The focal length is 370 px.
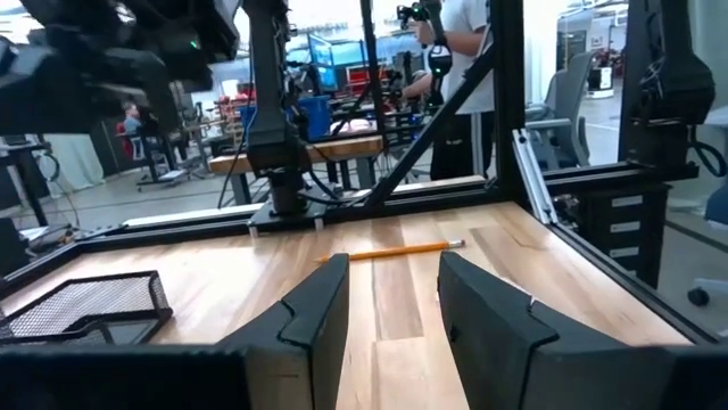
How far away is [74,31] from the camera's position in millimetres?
245

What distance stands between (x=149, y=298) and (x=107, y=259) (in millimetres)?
280

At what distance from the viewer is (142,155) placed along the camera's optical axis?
5096mm

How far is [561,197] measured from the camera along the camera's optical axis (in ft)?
1.95

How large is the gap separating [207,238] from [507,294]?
61.0cm

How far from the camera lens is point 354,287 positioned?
1.308 ft

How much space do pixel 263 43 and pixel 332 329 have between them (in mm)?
522

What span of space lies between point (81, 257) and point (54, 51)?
50.0cm

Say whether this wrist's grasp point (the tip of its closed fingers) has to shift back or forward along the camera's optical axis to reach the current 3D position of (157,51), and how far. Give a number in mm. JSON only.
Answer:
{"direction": "forward", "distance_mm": 147}

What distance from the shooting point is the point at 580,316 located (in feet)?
0.99

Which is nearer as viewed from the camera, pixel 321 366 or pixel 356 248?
pixel 321 366

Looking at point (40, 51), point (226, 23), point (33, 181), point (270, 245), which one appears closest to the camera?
point (40, 51)

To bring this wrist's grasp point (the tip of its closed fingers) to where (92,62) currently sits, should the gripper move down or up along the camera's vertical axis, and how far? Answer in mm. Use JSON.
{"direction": "up", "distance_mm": 114}

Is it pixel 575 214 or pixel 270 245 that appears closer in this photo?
pixel 270 245

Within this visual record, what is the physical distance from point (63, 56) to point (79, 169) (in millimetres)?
5463

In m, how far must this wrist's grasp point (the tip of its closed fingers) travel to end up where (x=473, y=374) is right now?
0.04

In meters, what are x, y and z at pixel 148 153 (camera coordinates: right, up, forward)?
(-2.972, 0.748, 4.987)

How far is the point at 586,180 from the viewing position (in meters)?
0.57

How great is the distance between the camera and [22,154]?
3.42 metres

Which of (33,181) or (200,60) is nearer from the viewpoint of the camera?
(200,60)

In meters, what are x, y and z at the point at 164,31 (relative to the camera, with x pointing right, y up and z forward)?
(-0.146, 0.128, 0.264)

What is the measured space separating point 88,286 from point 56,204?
191.14 inches

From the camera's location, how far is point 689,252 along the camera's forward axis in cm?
192.1

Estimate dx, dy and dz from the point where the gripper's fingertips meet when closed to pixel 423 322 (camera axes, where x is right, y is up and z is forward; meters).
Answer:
(0.040, -0.081, 0.213)

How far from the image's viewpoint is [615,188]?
571 millimetres

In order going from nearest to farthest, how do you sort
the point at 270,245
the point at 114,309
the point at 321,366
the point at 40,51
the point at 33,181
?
the point at 321,366 < the point at 40,51 < the point at 114,309 < the point at 270,245 < the point at 33,181

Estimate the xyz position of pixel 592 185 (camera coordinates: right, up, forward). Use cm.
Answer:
(35.3, 3.6, 57.3)
